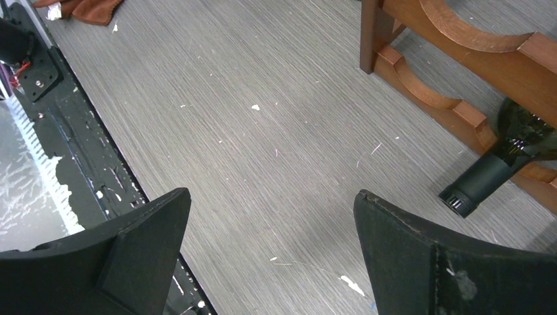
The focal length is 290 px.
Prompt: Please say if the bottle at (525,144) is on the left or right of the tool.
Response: Right

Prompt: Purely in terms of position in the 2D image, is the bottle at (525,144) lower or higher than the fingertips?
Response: Higher

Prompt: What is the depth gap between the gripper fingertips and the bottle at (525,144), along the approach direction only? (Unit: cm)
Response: ~7.7 centimeters

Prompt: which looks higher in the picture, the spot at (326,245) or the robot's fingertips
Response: The robot's fingertips

